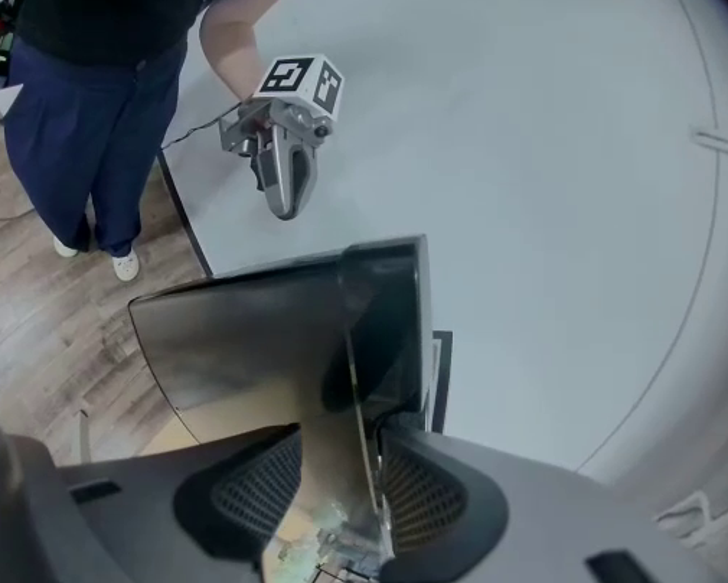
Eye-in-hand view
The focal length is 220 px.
Operator: I'd like the distance from the camera to the spot at pixel [338, 158]. In cm, please. Leave out the unit.
Robot: 60.7
Operator: Distance of the spot at pixel [508, 178] from the lens (cm)? Leave out the unit.
Robot: 49.2
Operator: How long would a straight line from the spot at pixel [338, 158] to the spot at pixel [202, 156] be (cm)? Leave out the unit.
Robot: 61.9
Operator: What's the front-to-back distance from the spot at pixel [483, 165] to the spot at pixel [202, 156], relative to the camera (cm)? Leave out the unit.
Robot: 20.7
Operator: Estimate the distance between the camera and the spot at pixel [407, 450]. In cm, please. Leave out the unit.
Robot: 7.2
Operator: Say the depth of the spot at pixel [477, 403]. In cm, please. Leave out the unit.
Robot: 87.0
